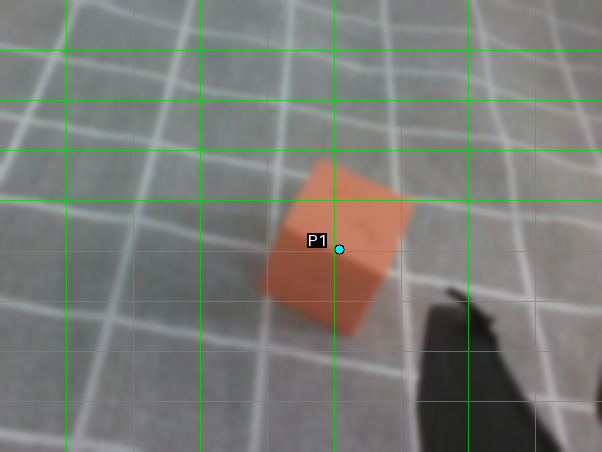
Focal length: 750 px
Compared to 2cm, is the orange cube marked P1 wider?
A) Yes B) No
A) Yes
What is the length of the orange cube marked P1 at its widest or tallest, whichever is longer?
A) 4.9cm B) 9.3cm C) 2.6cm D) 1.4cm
A) 4.9cm
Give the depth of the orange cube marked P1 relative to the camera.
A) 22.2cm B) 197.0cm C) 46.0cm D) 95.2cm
A) 22.2cm
